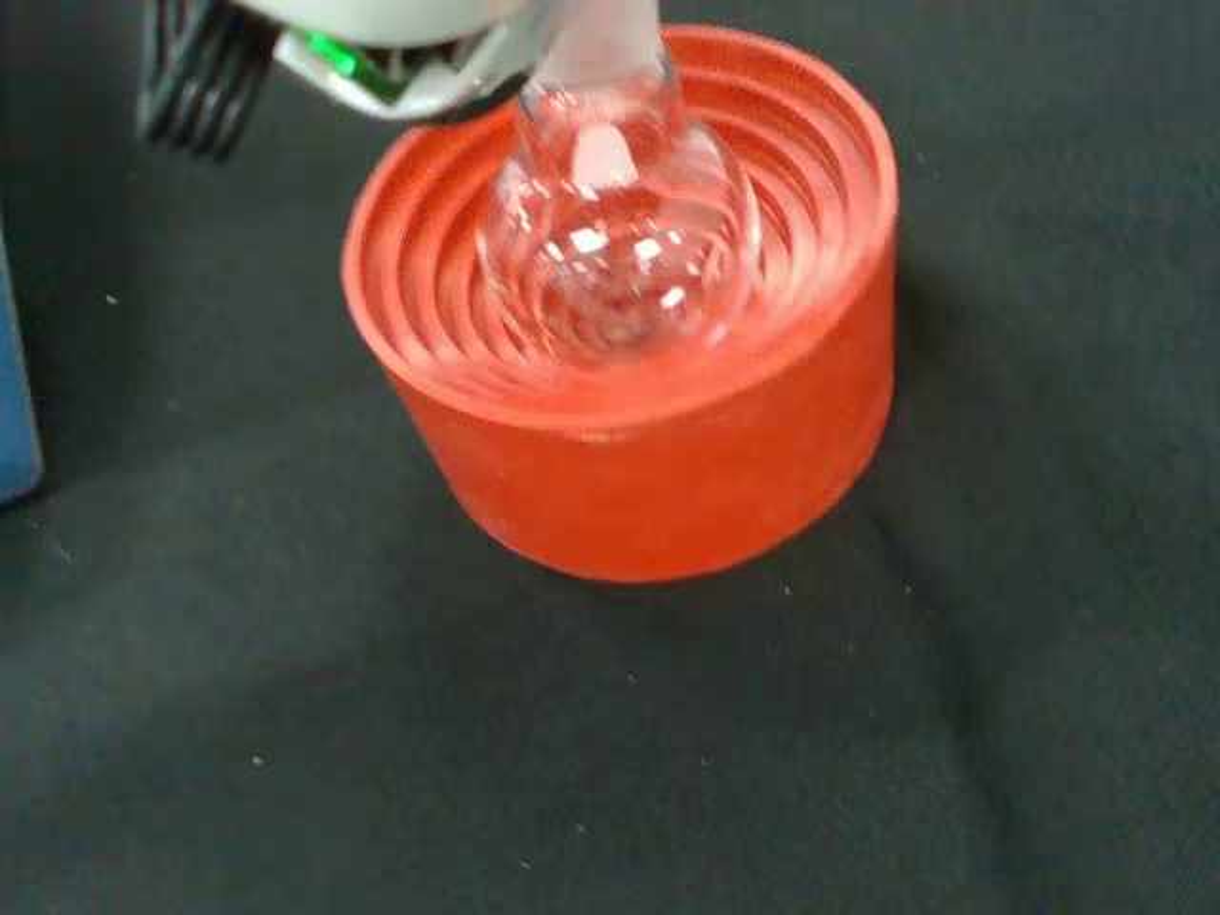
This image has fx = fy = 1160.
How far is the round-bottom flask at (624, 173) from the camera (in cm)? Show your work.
Actual size ≈ 4.1 cm
Edges: (487, 221), (718, 141)
Size in the image = √((718 − 487)² + (221 − 141)²) = 244 px
Distance from the camera = focal length × actual size / size in the image = 1160 × 4.1 / 244 = 19.5 cm
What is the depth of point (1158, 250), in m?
0.231
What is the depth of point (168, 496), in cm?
24.4
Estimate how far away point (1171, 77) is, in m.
0.258
